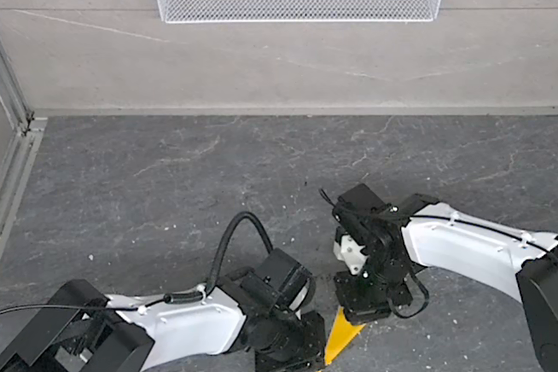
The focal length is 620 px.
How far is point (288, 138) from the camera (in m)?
1.201
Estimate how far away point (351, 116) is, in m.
1.233
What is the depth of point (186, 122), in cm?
122.8
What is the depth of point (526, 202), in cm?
110.3
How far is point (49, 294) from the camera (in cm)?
98.2
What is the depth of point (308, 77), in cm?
120.7
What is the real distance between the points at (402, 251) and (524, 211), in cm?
45.5
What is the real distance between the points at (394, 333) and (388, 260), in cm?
22.6
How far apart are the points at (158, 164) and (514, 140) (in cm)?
67.7
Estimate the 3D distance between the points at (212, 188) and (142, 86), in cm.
27.6
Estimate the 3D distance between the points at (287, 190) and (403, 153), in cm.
23.6
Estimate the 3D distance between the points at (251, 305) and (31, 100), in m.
0.797
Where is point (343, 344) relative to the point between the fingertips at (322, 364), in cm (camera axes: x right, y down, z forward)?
3.2, -2.4, 2.1
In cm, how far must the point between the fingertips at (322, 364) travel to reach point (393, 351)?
10.8
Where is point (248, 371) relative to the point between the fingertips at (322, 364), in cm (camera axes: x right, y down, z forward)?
-10.8, 1.0, -0.1
